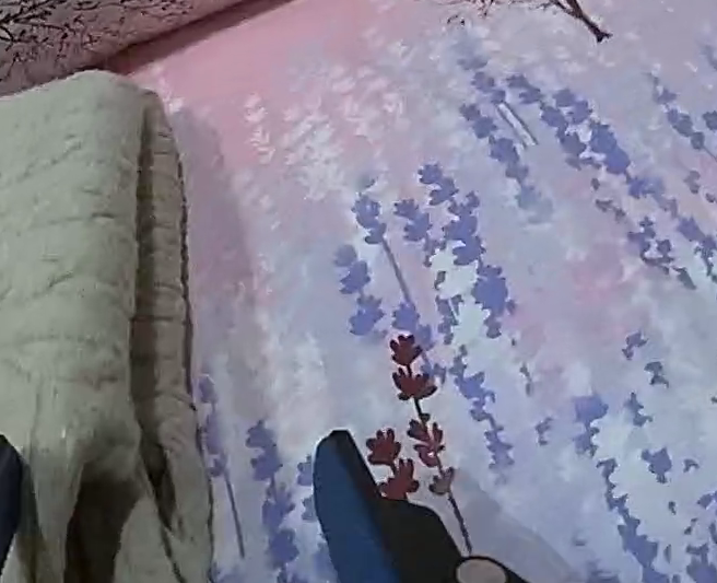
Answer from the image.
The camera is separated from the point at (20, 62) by 25.7 cm.
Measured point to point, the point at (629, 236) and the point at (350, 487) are 11.5 cm apart.
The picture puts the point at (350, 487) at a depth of 10.3 cm.
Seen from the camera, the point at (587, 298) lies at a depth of 17.0 cm.
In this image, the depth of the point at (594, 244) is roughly 17.8 cm.
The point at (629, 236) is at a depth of 17.6 cm.
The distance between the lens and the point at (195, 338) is 19.2 cm.
